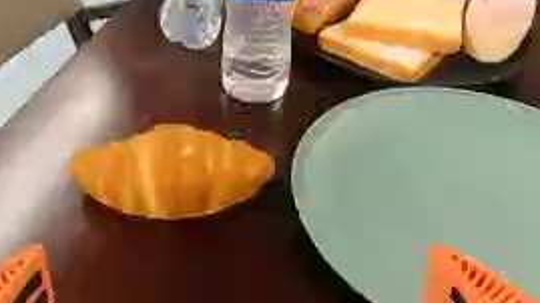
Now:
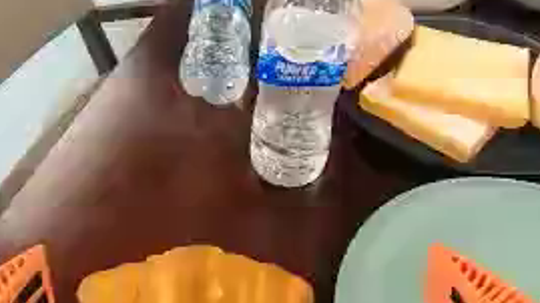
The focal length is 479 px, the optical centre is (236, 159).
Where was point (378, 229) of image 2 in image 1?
[332, 122]
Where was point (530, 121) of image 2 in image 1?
[463, 47]
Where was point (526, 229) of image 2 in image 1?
[460, 124]
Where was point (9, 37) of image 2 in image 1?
[3, 19]
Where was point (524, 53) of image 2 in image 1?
out of view
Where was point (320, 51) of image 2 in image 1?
out of view
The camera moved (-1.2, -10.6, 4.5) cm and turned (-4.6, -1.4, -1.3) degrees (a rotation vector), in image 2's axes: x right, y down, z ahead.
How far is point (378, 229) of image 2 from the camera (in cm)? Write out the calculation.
In image 1: (332, 122)
Lens distortion: small
With the camera's turn undone = (332, 122) rotated by (4.6, 1.4, 1.3) degrees = (346, 85)
Parallax in y = 85 - 229 = -144 px
Pixels from centre = 85 - 159 = -74 px
Depth = (focal length * move down - pixels from centre * move ahead) / parallax = (479 * (-10.6) - (-74) * 4.5) / (-144) = (-5077.4 - (-333)) / (-144) = -4744.4 / (-144) = 32.9 cm
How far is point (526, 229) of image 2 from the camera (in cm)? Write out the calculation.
In image 1: (460, 124)
Lens distortion: small
With the camera's turn undone = (460, 124) rotated by (4.6, 1.4, 1.3) degrees = (478, 90)
Parallax in y = 90 - 229 = -139 px
Pixels from centre = 90 - 159 = -69 px
Depth = (focal length * move down - pixels from centre * move ahead) / parallax = (479 * (-10.6) - (-69) * 4.5) / (-139) = (-5077.4 - (-310.5)) / (-139) = -4766.9 / (-139) = 34.3 cm
